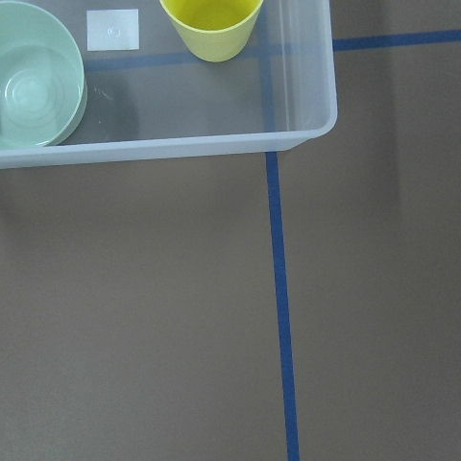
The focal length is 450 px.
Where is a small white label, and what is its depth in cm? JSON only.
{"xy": [113, 28], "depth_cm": 38.1}
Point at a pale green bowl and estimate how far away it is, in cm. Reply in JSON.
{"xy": [8, 77], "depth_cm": 38.1}
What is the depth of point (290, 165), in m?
0.38
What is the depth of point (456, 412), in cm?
37.5
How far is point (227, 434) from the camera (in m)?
0.38
